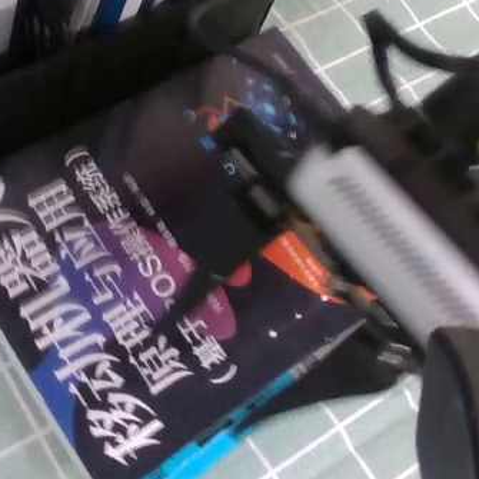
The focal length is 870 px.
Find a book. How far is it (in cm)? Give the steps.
Location: (72, 242)
Opposite edges: (85, 122), (258, 405)
Size in pixels = √((258 − 85)² + (405 − 122)²) = 332 px
Physical size ≈ 18.3 cm
Depth = focal length × physical size ÷ size in pixels = 870 × 18.3 ÷ 332 = 48.0 cm
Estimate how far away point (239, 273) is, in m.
0.463
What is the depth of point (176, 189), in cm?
48.4
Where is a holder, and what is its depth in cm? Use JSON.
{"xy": [85, 73], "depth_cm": 47.4}
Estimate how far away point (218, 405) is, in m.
0.428
